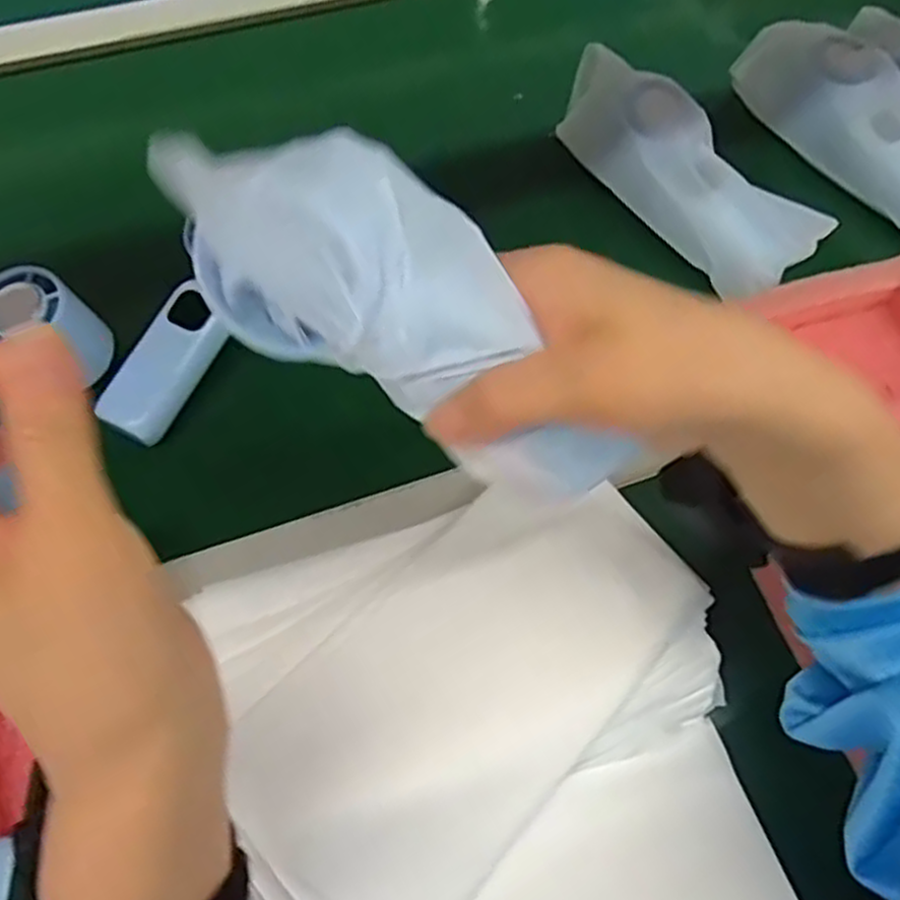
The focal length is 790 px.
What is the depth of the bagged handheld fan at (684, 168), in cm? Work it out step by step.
Endpoints: (580, 59), (808, 258)
Real size ≈ 19.9 cm
Size in pixels = √((808 − 580)² + (258 − 59)²) = 303 px
Distance from the camera = focal length × real size ÷ size in pixels = 790 × 19.9 ÷ 303 = 51.9 cm
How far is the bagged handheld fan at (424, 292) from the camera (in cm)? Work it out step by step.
Endpoints: (168, 132), (594, 489)
Real size ≈ 18.2 cm
Size in pixels = √((594 − 168)² + (489 − 132)²) = 556 px
Distance from the camera = focal length × real size ÷ size in pixels = 790 × 18.2 ÷ 556 = 25.9 cm
